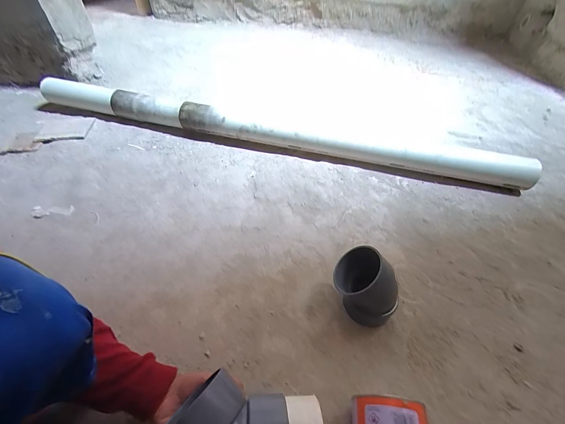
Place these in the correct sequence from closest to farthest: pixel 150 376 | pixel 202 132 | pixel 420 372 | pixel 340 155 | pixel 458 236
pixel 150 376 < pixel 420 372 < pixel 458 236 < pixel 340 155 < pixel 202 132

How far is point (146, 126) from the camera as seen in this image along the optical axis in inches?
38.60

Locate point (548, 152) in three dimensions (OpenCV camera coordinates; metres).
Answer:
(0.919, -0.205, 0.928)

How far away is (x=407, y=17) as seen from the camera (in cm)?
183.2

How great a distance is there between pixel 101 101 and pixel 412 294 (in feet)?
3.88

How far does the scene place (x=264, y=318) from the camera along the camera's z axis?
52.1 cm

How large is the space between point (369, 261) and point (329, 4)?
194.6 centimetres

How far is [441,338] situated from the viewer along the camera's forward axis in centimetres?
50.4

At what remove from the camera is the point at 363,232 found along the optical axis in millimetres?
659

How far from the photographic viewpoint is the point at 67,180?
0.79 metres

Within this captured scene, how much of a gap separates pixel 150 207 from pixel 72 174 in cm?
29.8

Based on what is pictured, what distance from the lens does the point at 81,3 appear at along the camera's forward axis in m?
1.14

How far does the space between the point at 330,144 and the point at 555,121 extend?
102.6cm

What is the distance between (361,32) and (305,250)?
1837mm

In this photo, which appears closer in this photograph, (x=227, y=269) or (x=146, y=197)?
(x=227, y=269)

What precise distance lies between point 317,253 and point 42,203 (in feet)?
2.44

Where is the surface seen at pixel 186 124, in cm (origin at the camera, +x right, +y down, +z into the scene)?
(-32.7, -29.9, 91.5)

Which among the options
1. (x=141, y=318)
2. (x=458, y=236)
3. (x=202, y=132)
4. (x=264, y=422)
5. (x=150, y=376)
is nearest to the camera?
(x=264, y=422)

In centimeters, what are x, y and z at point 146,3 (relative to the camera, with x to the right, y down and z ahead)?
(-107.8, -165.9, 213.5)

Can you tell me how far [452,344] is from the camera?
49.7 centimetres

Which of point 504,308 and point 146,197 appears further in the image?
point 146,197

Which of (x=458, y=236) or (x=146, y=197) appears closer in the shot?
(x=458, y=236)

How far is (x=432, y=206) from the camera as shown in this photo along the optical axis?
0.73m
